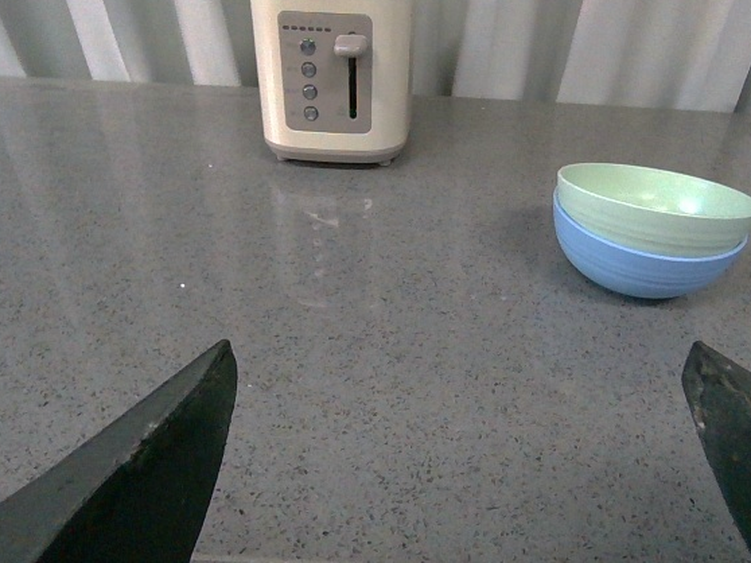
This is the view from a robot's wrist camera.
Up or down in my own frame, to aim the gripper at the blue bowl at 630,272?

In the gripper frame, pointing straight at the blue bowl at 630,272 requires the gripper to move down.

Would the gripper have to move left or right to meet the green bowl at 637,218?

It's right for the green bowl at 637,218.

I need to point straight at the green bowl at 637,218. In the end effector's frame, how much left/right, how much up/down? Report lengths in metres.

You'd move 0.137 metres to the right and 0.083 metres down.

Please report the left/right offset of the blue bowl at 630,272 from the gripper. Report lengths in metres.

I'd say 0.140 metres to the right.

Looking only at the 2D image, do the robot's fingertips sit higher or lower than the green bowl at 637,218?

In the 2D image, the robot's fingertips appear lower than the green bowl at 637,218.

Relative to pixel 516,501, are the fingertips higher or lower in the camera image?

In the camera image, the fingertips appear higher than pixel 516,501.

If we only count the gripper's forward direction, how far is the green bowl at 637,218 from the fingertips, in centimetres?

The green bowl at 637,218: 22.2 centimetres.

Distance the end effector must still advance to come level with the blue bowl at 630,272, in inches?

That'd be 8.6 inches.

